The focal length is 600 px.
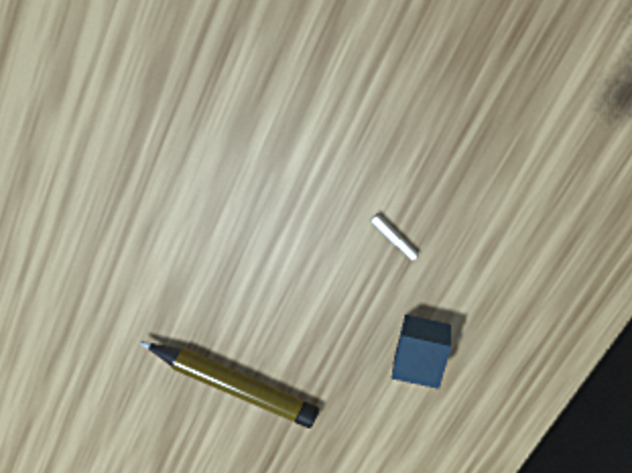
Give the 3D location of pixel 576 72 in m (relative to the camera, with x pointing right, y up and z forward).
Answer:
(0.141, 0.089, 0.307)

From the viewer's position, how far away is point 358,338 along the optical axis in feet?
1.248

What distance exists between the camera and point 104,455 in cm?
44.5

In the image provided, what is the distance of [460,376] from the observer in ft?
1.229

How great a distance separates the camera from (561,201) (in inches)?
12.92

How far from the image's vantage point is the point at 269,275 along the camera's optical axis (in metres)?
0.379

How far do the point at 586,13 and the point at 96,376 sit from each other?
1.218 feet

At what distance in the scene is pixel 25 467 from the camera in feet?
1.509

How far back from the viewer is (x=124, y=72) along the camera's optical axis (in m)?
0.359

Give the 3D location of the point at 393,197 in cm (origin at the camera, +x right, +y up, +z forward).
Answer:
(4.7, 2.2, 34.9)

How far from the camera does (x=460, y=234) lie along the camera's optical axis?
13.65 inches

